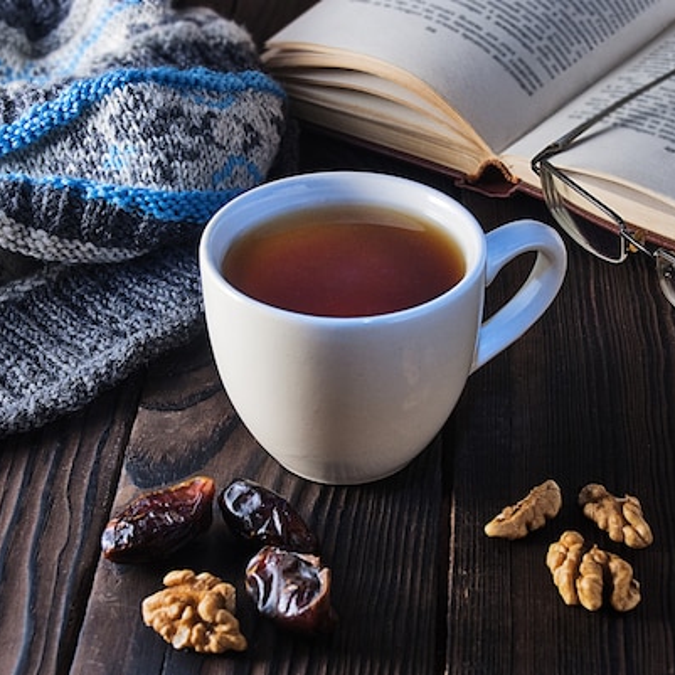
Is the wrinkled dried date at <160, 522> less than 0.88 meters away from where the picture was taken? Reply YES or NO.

YES

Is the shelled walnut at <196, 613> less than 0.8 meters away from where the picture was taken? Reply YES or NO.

YES

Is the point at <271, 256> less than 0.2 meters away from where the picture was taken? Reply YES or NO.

NO

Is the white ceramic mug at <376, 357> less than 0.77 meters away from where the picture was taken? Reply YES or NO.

YES

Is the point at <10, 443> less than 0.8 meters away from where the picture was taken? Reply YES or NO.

YES

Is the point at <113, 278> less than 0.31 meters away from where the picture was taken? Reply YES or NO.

NO

